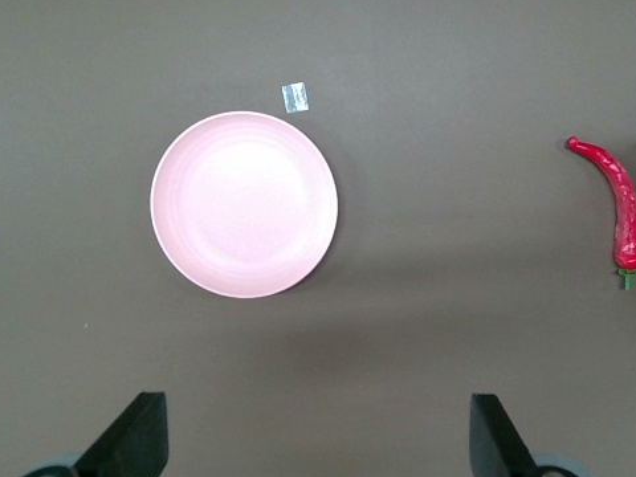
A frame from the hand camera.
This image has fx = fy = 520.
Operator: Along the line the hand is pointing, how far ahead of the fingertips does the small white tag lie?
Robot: 0.403 m
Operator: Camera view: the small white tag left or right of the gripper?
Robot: left
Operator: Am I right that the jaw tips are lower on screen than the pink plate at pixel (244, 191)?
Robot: yes
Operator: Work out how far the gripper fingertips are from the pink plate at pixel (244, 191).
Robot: 0.414 m
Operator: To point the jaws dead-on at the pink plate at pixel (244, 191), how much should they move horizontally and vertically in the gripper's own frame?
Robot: left: 0.107 m / up: 0.049 m
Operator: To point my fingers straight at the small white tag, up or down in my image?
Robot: up
